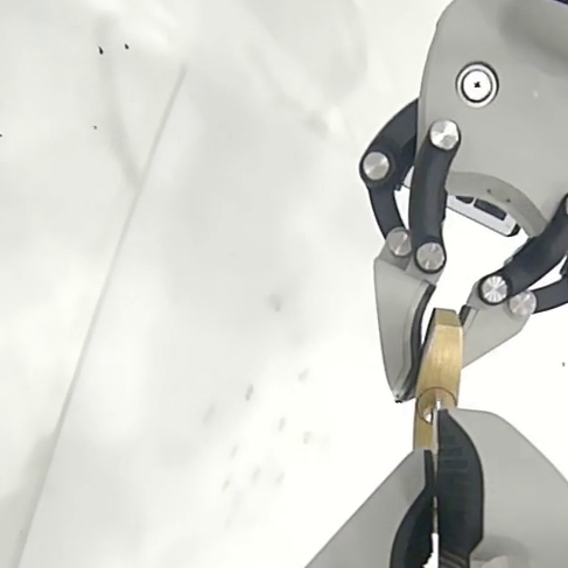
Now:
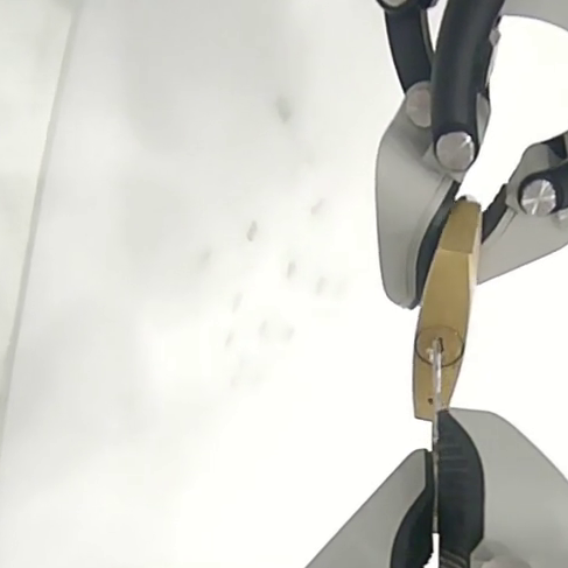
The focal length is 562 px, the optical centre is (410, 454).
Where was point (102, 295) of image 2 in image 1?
[122, 442]
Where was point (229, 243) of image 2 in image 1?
[230, 402]
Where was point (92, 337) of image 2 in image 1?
[111, 477]
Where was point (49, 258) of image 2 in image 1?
[82, 410]
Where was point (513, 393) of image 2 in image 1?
hidden
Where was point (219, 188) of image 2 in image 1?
[224, 359]
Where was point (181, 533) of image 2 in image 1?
out of view
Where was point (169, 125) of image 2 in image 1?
[186, 313]
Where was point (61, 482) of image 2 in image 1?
out of view
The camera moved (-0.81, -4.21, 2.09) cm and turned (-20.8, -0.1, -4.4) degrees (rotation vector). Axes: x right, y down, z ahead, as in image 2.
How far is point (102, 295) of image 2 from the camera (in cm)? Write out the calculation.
Same point in image 1: (122, 442)
Lens distortion: too large to triangulate
Estimated depth ≈ 20.4 cm
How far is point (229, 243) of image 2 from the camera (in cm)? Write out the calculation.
Same point in image 1: (230, 402)
Lens distortion: small
Without the rotation = (230, 402) rotated by (20.8, 0.1, 4.4) degrees = (224, 163)
Disparity in y = 163 - 243 = -80 px
Pixels from centre = 163 - 454 = -291 px
Depth = (focal length · move down - pixels from centre · move ahead) / disparity = (562 · (-4.21) - (-291) · 2.09) / (-80) = (-2366.02 - (-608.19)) / (-80) = -1757.83 / (-80) = 22.0 cm
